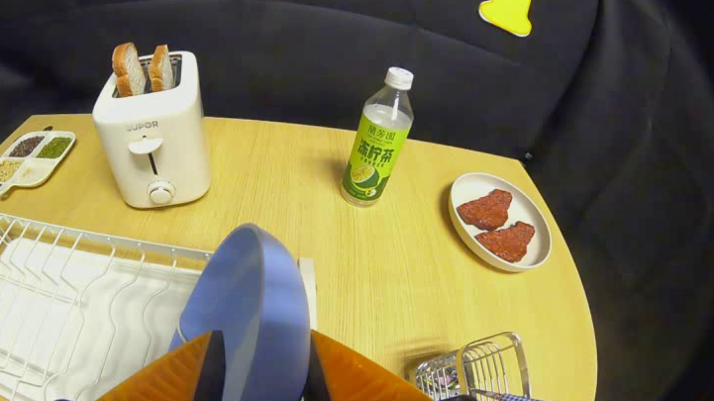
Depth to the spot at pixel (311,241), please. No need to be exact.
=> The depth is 39 cm.
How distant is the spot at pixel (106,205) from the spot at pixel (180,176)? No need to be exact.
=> Close to 13 cm.
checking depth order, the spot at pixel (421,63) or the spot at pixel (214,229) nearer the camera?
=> That's the spot at pixel (214,229).
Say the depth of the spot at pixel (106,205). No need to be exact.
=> 34 cm from the camera.
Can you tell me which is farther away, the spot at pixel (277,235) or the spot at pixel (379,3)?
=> The spot at pixel (379,3) lies farther out.
